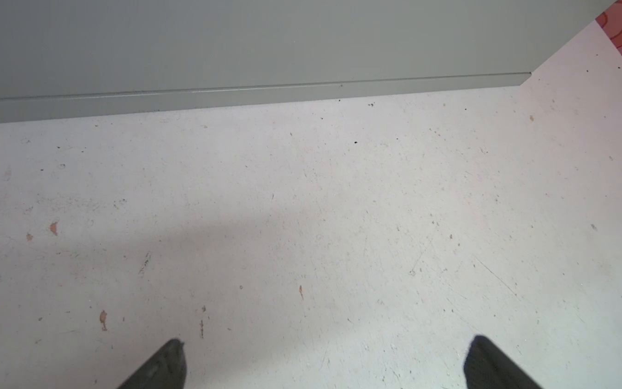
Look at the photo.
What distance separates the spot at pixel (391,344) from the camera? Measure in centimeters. The camera is 23.3 centimeters from the spot at pixel (391,344).
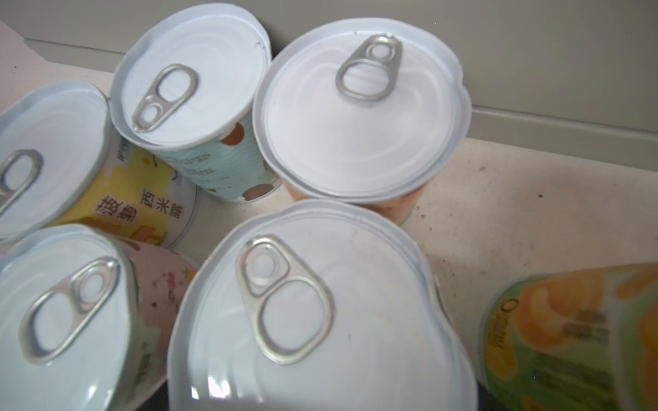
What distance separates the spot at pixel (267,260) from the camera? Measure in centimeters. The camera is 6.8 centimeters from the spot at pixel (267,260).
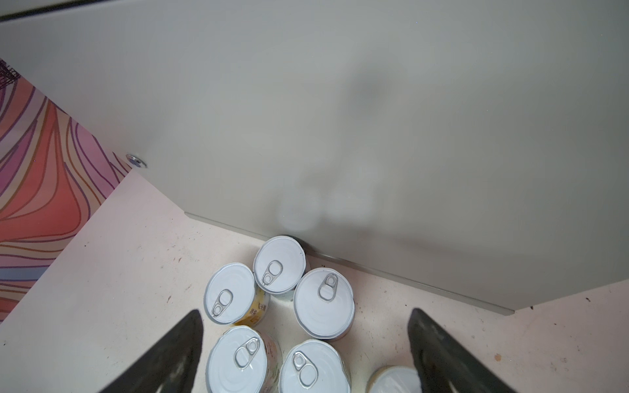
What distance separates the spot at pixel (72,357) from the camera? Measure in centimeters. The camera is 35.9 centimeters from the spot at pixel (72,357).
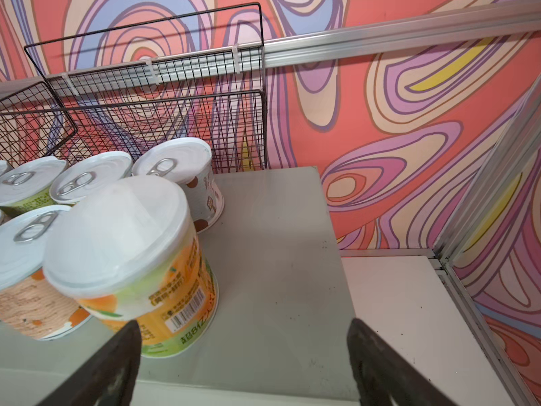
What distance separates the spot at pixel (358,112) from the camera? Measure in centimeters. The camera is 42.9 centimeters from the spot at pixel (358,112).
